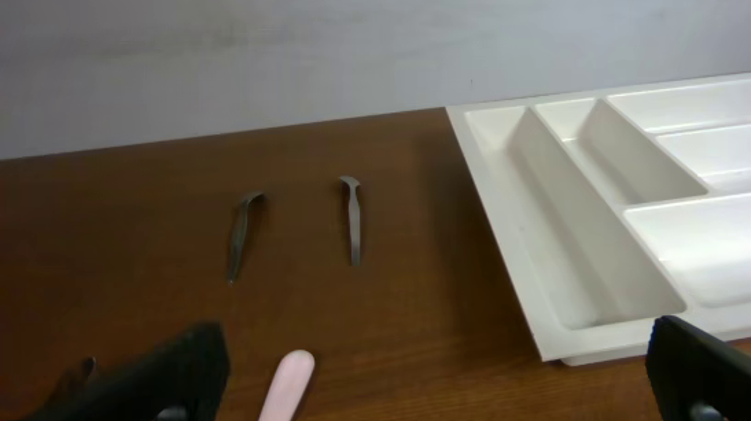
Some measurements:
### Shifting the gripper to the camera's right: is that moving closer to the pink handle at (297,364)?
No

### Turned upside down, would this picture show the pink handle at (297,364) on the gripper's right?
Yes

